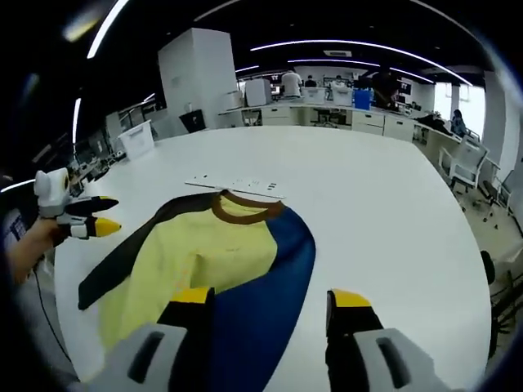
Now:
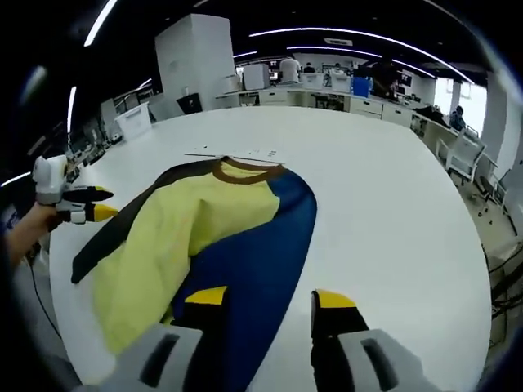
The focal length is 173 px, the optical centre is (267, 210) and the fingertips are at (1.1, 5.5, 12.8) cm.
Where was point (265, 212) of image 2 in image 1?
[263, 261]
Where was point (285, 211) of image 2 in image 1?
[283, 260]
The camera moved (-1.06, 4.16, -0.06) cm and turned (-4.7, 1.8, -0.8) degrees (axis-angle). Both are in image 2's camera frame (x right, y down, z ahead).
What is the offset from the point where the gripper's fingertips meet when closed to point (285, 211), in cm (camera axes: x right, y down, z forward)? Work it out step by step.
Same point in image 1: (283, 260)
Lens distortion: small
Without the rotation = (283, 260) rotated by (4.7, -1.8, 0.8) degrees = (277, 245)
Shift in y = 245 − 211 = 34 px
Pixels from centre = 245 − 210 = 35 px
Depth = (focal length × move down − pixels from centre × move ahead) ÷ shift = (173 × 4.16 − 35 × (-0.06)) ÷ 34 = (719.68 − (-2.1)) ÷ 34 = 721.78 ÷ 34 = 21.2 cm
Right of the camera = (x − centre x) × depth ÷ focal length = (285 − 267) × 21.2 ÷ 173 = 2.2 cm
Down from the camera = (y − centre y) × depth ÷ focal length = (211 − 210) × 21.2 ÷ 173 = 0.1 cm
From the fingertips = (right, down, depth) − fingertips = (2.2, 0.1, 21.2) − (1.1, 5.5, 12.8) = (1.1, -5.4, 8.4) cm
Between the fingers? no
